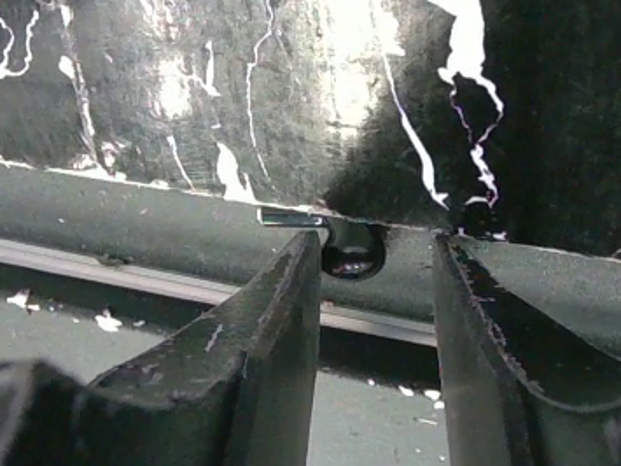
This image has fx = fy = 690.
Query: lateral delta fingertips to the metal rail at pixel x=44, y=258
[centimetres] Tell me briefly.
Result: Something like 9.2cm to the left.
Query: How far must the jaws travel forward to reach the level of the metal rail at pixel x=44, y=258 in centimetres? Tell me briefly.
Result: 2.1cm in the pointing direction.
